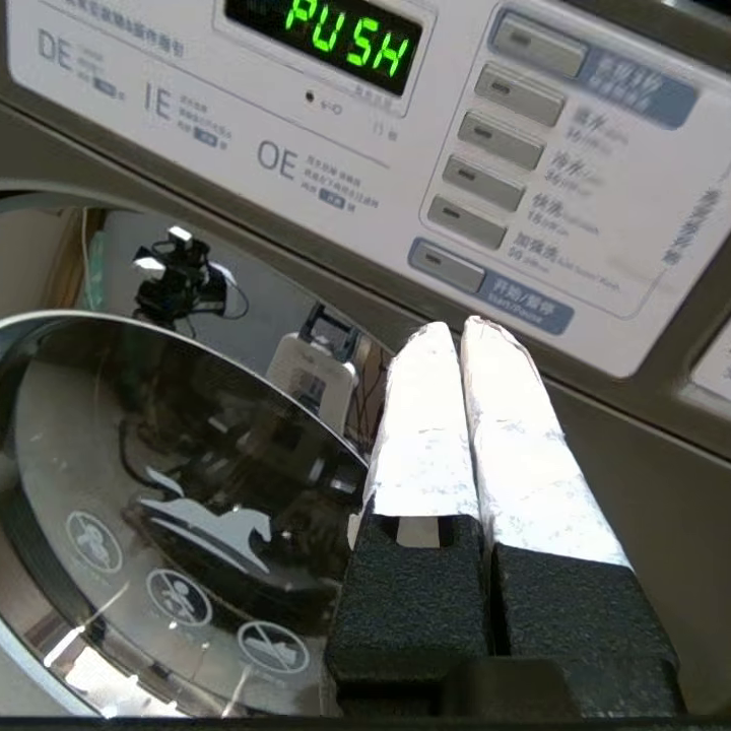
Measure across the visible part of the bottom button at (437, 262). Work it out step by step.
True size ~ 2.8 cm
Endpoints: (412, 250), (481, 283)
Apparent size = sqrt((481 - 412)**2 + (283 - 250)**2) = 76 px
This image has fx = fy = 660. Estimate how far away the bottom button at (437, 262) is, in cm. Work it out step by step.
Depth = focal length * true size / apparent size = 660 * 2.8 / 76 = 24.3 cm
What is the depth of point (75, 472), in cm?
43.4
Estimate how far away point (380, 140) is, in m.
0.228
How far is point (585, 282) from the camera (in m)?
0.231
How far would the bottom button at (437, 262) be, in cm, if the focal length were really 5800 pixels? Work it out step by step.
Depth = focal length * true size / apparent size = 5800 * 2.8 / 76 = 213.7 cm
